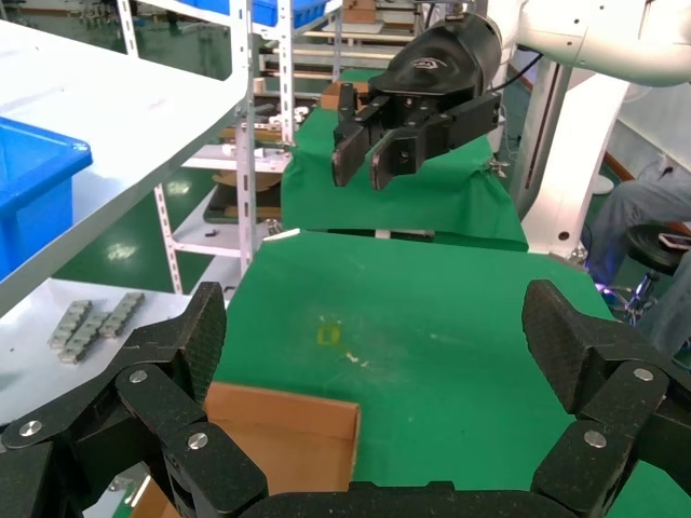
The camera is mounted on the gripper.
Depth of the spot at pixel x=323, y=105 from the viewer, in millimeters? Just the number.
1681

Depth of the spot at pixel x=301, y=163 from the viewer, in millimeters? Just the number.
1347

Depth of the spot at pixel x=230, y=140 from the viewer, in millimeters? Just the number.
1658

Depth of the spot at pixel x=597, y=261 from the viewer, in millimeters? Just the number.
2076

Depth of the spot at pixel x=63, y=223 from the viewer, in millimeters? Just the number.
336

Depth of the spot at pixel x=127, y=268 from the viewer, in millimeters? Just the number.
2224

